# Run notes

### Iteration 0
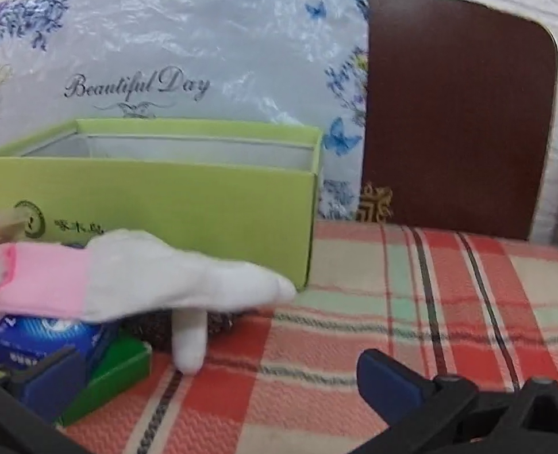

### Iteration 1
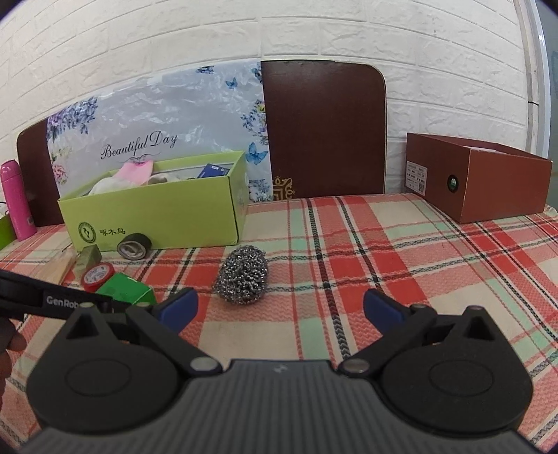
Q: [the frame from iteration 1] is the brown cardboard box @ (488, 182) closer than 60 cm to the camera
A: Yes.
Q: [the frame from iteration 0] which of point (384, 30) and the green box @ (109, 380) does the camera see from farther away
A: Point (384, 30).
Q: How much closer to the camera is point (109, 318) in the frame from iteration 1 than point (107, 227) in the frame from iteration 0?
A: 23.3 cm.
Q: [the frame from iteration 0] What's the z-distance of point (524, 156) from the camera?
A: 40.3 cm.
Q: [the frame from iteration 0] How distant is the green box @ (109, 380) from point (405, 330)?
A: 19.1 cm.
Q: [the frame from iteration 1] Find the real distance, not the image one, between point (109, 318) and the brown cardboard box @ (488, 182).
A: 43.7 cm.
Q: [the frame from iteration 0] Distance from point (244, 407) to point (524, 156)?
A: 38.4 cm.
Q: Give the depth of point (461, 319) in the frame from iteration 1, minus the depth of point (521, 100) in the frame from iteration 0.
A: -31.4 cm.
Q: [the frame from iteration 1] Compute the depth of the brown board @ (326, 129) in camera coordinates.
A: 41.7 cm.
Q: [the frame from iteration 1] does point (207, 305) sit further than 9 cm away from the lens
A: Yes.
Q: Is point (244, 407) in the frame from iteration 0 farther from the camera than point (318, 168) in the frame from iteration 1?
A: No.
